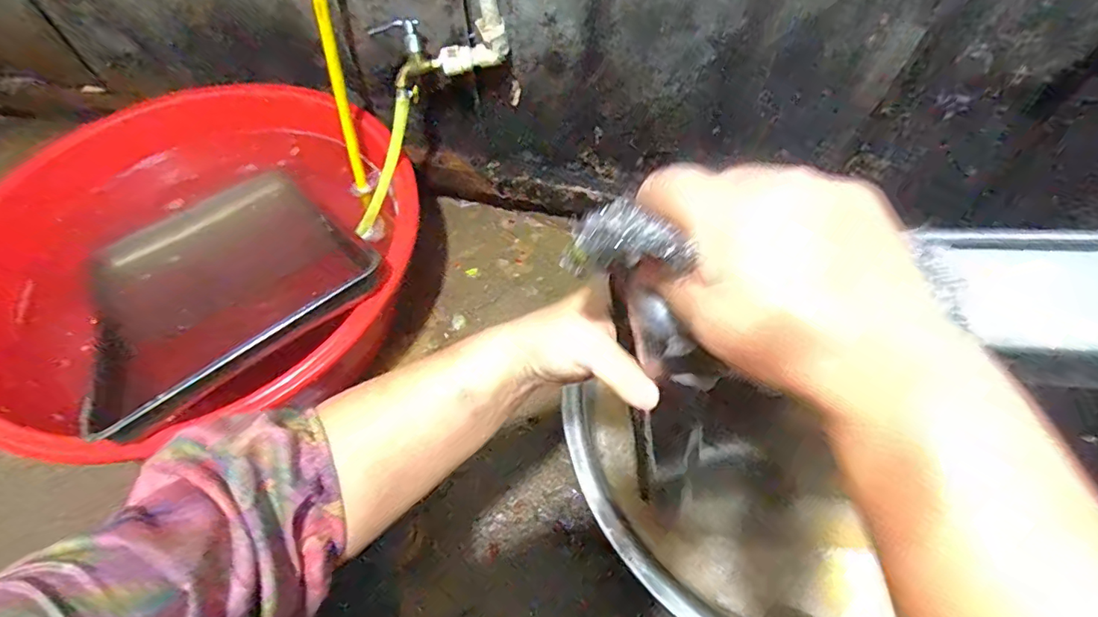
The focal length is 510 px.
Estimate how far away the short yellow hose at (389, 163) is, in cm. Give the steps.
Opposite edges: (408, 89), (364, 239)
Actual size ≈ 26.5 cm
Size in pixels = √((408 - 364)² + (239 - 89)²) = 156 px
Depth = focal length · actual size / size in pixels = 510 · 26.5 / 156 = 86.6 cm
